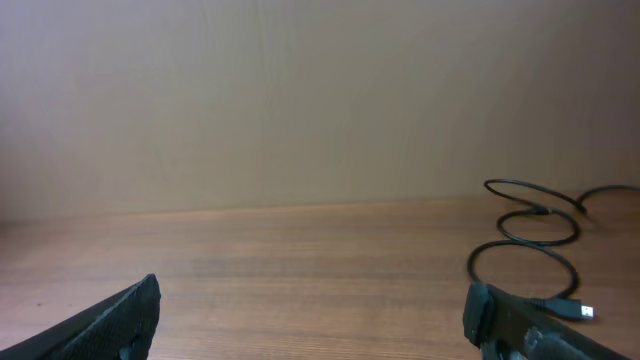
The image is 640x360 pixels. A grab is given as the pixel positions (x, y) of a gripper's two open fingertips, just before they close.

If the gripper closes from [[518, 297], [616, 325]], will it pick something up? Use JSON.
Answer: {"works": true}

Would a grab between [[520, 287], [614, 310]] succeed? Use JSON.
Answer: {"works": false, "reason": "misses"}

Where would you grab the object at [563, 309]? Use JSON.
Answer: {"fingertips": [[562, 296], [568, 329]]}

